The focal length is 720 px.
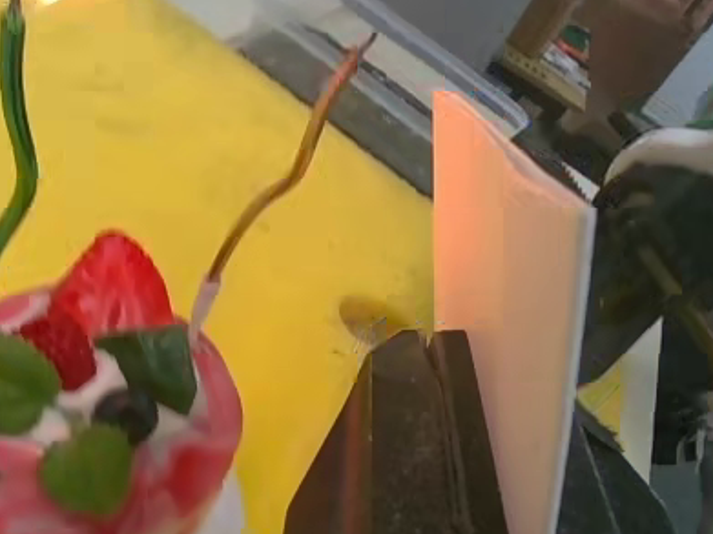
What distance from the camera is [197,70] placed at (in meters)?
0.482

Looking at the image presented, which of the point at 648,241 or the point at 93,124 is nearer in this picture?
the point at 648,241

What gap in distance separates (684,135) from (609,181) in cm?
3.6

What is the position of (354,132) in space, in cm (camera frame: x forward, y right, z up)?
(50.1, 0.0, 9.2)

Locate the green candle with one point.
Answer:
(24, 172)

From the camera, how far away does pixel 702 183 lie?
21.4cm

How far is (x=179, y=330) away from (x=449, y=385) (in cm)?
13.3

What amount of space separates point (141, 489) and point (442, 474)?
13.6 centimetres

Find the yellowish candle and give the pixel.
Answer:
[292,175]

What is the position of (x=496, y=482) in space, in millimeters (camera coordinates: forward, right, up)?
(63, 13, -19)

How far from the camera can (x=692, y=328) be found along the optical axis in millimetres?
239

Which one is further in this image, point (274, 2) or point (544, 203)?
point (274, 2)

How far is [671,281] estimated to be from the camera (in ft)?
0.751

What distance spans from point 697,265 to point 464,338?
170mm

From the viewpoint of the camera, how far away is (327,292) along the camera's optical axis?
0.377m

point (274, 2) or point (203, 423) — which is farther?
point (274, 2)

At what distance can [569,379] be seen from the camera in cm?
5.4

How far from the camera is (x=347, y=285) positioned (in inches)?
15.36

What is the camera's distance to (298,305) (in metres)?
0.361
